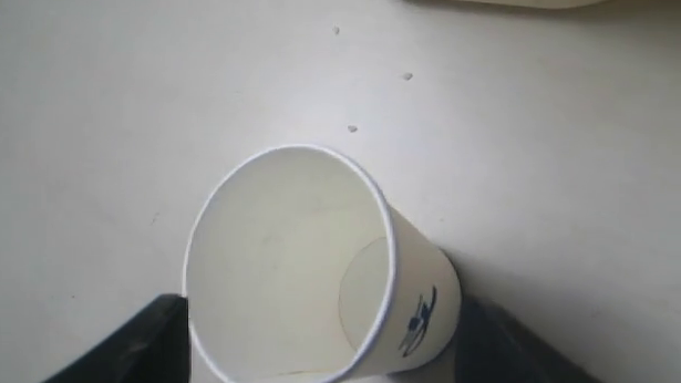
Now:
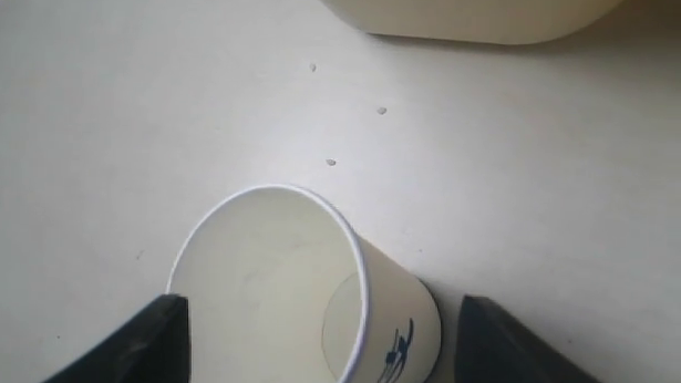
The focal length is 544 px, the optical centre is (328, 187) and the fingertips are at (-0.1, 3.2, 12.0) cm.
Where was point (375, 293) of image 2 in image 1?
[402, 261]
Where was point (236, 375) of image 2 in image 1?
[253, 337]
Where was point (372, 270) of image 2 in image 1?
[400, 235]
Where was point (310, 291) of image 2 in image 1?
[330, 258]
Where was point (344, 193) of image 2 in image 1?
[367, 158]
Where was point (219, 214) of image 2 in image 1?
[240, 175]
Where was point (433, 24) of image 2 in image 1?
out of view
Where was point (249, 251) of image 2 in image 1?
[270, 213]
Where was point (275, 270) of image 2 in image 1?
[295, 234]
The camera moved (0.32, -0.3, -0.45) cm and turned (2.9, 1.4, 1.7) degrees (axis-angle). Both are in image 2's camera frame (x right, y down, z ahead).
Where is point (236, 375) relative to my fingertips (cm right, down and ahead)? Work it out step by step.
Match in image 1: (253, 337)
Lens distortion: small
Without the rotation = (253, 337) rotated by (-2.9, -1.4, -1.7) degrees = (243, 370)
Parallax in x = 243 − 236 = 7 px, too small to triangulate
Depth by eye ≈ 18.0 cm
Right of the camera = (x − centre x) × depth / focal length = (236 − 328) × 18.0 / 544 = -3.0 cm
Down from the camera = (y − centre y) × depth / focal length = (375 − 187) × 18.0 / 544 = 6.2 cm
From the fingertips = (right, down, depth) − fingertips = (-3.0, 6.2, 18.0) − (-0.1, 3.2, 12.0) = (-2.9, 3.0, 6.0) cm
Between the fingers? no
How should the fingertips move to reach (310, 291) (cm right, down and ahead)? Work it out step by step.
Match in image 1: (330, 258)
Lens distortion: small
Without the rotation = (330, 258) rotated by (-2.9, -1.4, -1.7) degrees = (319, 286)
Parallax in x = 319 − 310 = 9 px, too small to triangulate
Depth by eye ≈ 23.4 cm
Right of the camera = (x − centre x) × depth / focal length = (310 − 328) × 23.4 / 544 = -0.8 cm
Down from the camera = (y − centre y) × depth / focal length = (291 − 187) × 23.4 / 544 = 4.5 cm
From the fingertips = (right, down, depth) − fingertips = (-0.8, 4.5, 23.4) − (-0.1, 3.2, 12.0) = (-0.7, 1.3, 11.4) cm
Between the fingers? no
